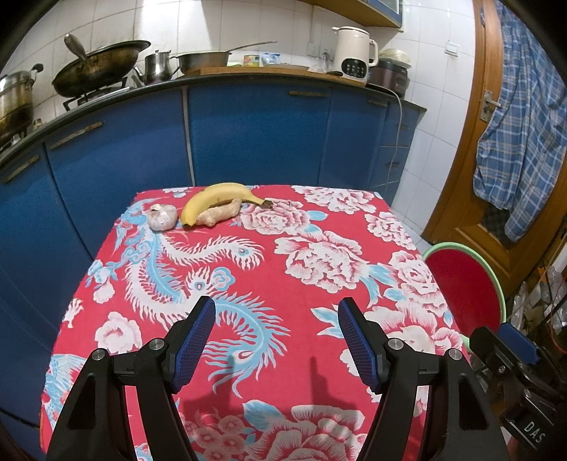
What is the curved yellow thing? It is a banana, or a small bunch of them.
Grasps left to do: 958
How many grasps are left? 958 grasps
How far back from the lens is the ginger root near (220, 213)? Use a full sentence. As far as I can tell, the ginger root near (220, 213) is 35.2 cm from the camera.
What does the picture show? A kitchen with blue cabinets and a table where bananas, ginger and garlic sit on a flowered cloth, with black gripper fingers in the foreground.
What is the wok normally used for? It is used for frying and stir-frying food.
